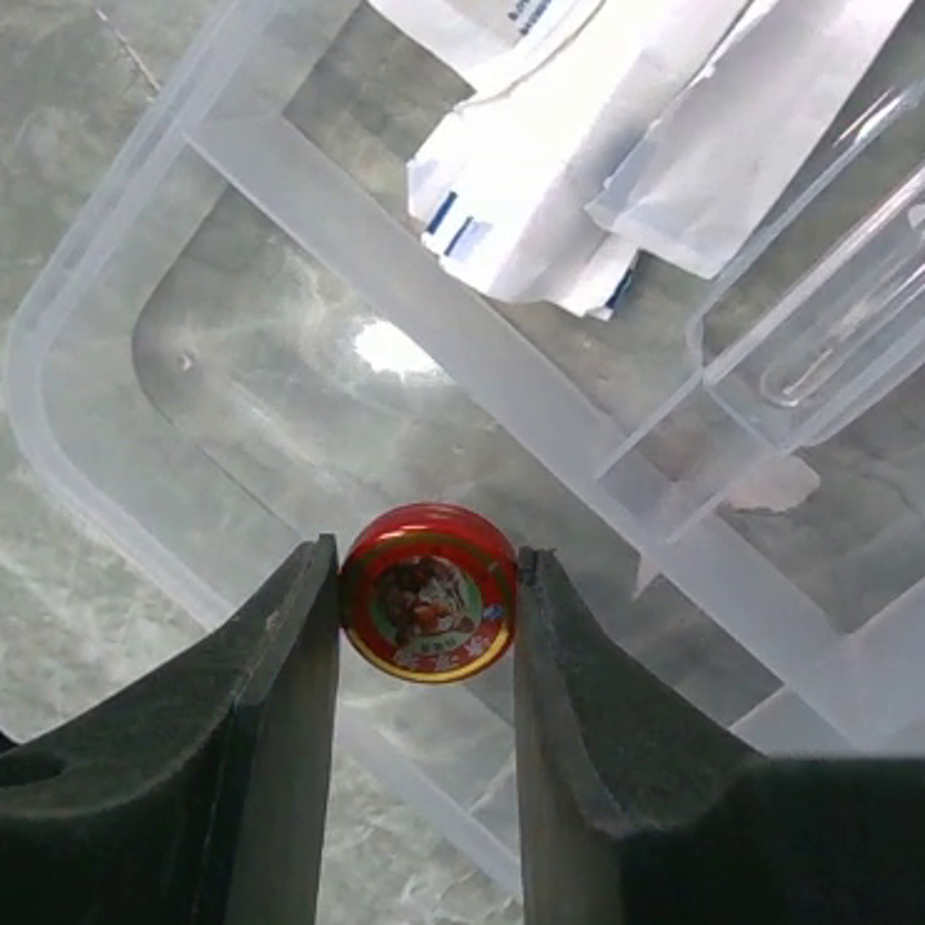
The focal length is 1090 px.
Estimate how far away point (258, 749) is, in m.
0.08
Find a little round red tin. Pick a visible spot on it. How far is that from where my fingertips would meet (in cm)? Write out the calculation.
Where the fingertips would meet: at (428, 570), depth ≈ 14.9 cm
Little round red tin: at (432, 557), depth ≈ 14.5 cm
Ahead = object depth - fingertip depth = 14.5 - 14.9 = -0.4 cm
Right of the fingertips ≈ 0.1 cm
Down from the fingertips ≈ -0.2 cm
Straight-line distance = √(ahead² + right² + down²) = √((-0.4)² + 0.1² + (-0.2)²) = 0.5 cm
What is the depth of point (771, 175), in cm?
13.3
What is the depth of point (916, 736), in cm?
16.4
